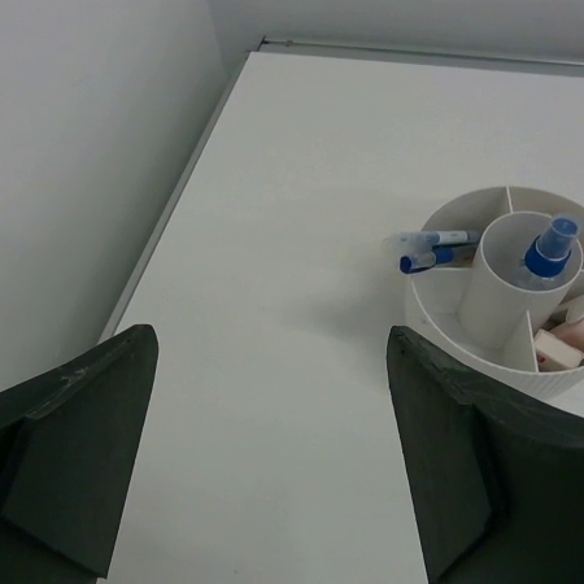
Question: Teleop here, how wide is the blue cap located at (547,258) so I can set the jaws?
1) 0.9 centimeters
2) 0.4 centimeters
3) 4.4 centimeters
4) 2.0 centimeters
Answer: 4

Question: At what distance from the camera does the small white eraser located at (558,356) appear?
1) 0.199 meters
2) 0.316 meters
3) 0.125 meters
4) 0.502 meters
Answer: 2

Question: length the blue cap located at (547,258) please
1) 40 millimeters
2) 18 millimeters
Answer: 1

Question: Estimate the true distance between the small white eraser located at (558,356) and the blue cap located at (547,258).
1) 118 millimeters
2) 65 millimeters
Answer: 2

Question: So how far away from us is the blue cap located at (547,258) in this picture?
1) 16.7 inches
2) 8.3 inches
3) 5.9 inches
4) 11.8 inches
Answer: 4

